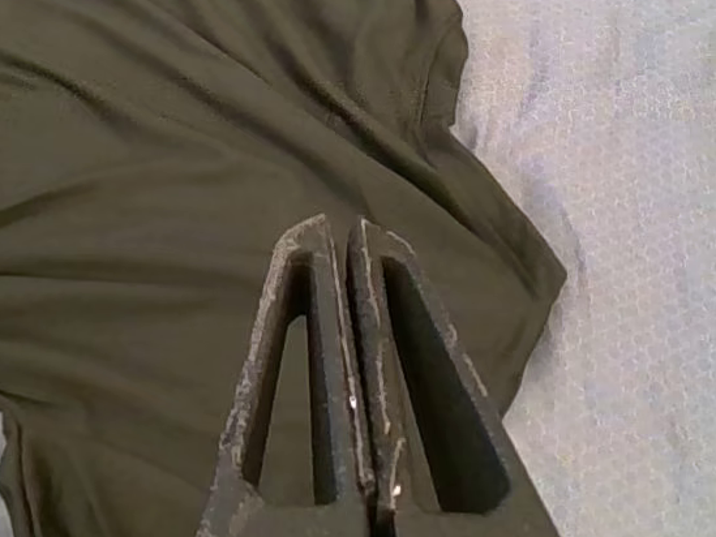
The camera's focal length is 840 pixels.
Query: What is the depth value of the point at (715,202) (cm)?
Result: roughly 44.8 centimeters
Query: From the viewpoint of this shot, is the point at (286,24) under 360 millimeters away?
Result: no
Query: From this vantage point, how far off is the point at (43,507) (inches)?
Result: roughly 13.8 inches
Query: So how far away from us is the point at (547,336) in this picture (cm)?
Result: roughly 40.8 centimeters
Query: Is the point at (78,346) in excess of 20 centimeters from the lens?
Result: yes
